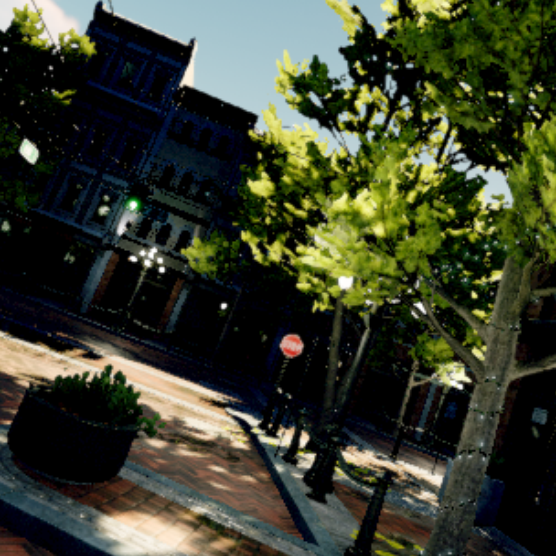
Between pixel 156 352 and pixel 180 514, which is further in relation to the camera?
pixel 156 352

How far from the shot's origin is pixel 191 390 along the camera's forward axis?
15.4 meters

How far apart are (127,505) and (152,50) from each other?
91.1 ft

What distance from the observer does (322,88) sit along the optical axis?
11.4 meters

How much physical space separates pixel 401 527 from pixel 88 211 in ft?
76.9

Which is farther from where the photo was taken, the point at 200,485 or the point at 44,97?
the point at 44,97

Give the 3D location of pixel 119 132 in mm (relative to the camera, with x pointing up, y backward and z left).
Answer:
(7360, -28621, 7897)

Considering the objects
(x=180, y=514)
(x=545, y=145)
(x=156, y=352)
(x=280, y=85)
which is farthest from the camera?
(x=156, y=352)

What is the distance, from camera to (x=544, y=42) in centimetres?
531

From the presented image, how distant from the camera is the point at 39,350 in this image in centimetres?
1220

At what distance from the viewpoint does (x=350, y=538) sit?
6732 millimetres

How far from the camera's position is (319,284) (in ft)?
39.8

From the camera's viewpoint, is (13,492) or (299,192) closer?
(13,492)

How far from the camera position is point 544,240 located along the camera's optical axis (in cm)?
530

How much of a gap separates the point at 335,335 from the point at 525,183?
7297mm

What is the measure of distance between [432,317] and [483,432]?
128 centimetres

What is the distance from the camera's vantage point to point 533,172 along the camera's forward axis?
484cm

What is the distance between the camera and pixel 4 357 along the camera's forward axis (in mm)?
10026

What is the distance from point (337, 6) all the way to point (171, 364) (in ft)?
41.5

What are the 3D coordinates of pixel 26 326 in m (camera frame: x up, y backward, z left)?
(-1.18, -15.23, 6.50)

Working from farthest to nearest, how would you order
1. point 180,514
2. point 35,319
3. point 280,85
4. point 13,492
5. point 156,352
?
point 156,352
point 35,319
point 280,85
point 180,514
point 13,492

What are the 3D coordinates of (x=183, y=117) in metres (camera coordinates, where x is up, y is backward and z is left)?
(8.22, -29.06, 4.78)

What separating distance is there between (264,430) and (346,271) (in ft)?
20.1
